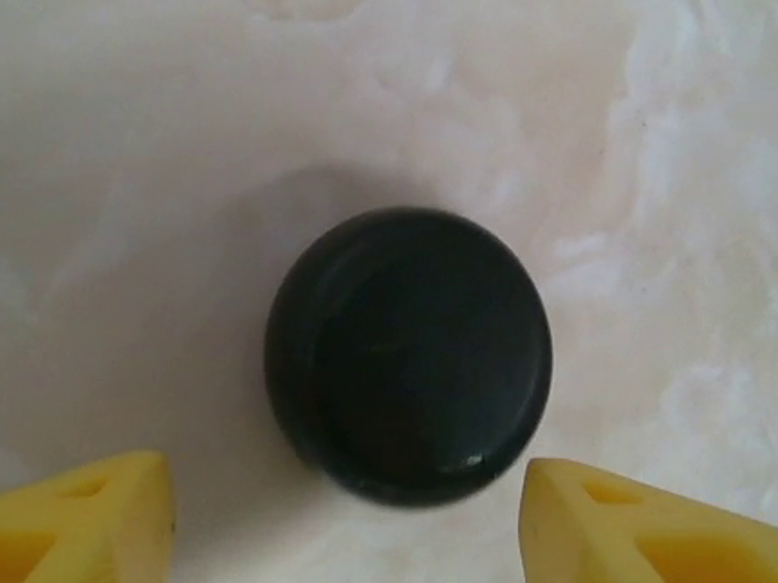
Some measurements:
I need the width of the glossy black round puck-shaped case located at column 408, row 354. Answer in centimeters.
4.8 cm.

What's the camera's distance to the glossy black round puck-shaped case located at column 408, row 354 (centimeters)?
11.0 cm.

